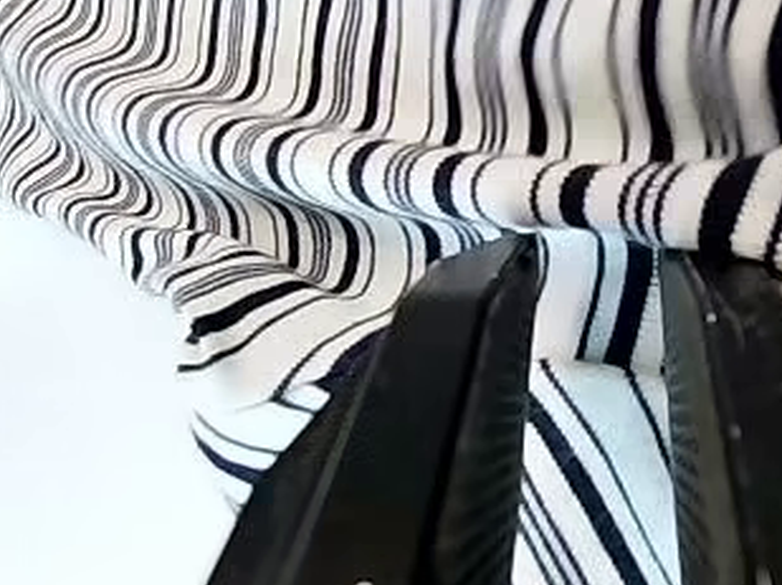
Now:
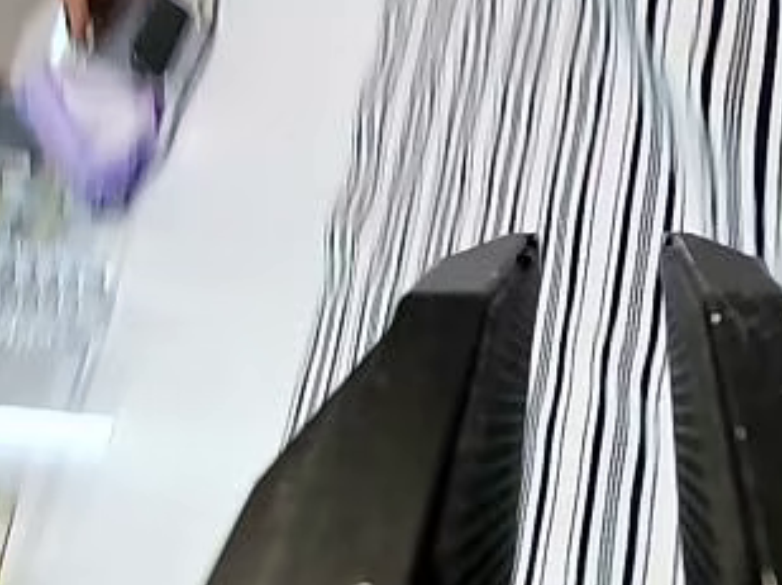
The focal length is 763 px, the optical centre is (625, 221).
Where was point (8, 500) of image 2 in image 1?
out of view
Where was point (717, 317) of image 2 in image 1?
on the gripper
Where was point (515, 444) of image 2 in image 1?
on the gripper
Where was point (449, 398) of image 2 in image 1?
on the gripper
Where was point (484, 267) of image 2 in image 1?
on the gripper
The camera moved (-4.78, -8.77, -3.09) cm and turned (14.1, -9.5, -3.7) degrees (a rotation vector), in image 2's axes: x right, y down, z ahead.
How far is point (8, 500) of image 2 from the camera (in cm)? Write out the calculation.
Match in image 1: out of view, so can't triangulate
Depth by eye ≈ 59.7 cm
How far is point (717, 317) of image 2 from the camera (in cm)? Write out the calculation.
Match in image 1: it moves with the camera, so can't triangulate
Depth by eye ≈ 7.2 cm
